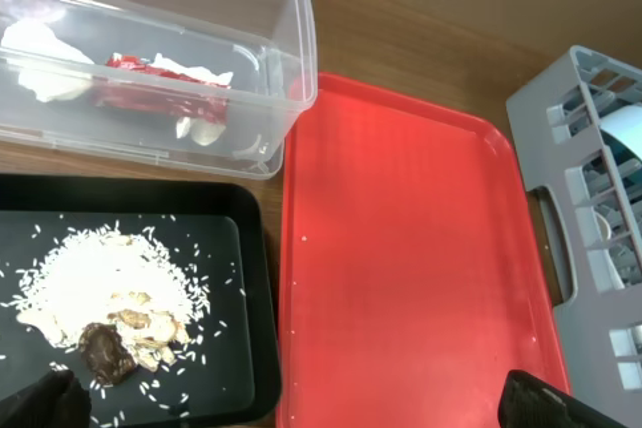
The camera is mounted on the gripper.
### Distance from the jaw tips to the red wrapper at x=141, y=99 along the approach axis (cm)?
approximately 26.3cm

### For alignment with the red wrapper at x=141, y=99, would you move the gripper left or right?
left

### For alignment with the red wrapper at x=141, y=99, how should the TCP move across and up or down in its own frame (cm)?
11.4cm to the left, 2.6cm up

